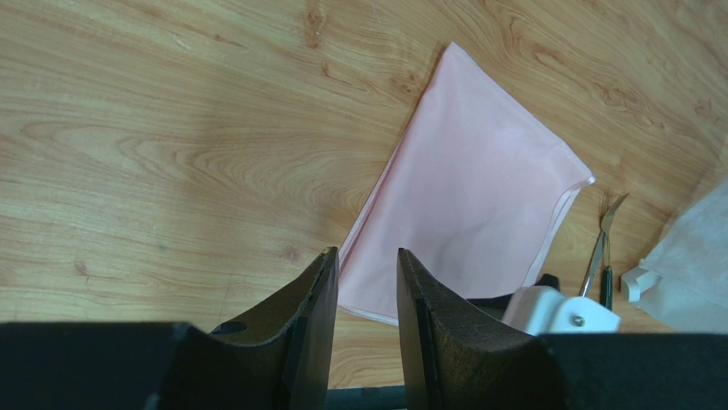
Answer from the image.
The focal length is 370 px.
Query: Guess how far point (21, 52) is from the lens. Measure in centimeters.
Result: 19.7
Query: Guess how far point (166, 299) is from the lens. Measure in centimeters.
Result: 25.0
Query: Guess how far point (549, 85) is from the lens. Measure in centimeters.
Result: 39.6
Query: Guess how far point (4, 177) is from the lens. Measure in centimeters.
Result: 20.2
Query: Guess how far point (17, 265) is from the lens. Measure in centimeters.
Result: 21.0
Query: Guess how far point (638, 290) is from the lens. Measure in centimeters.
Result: 50.3
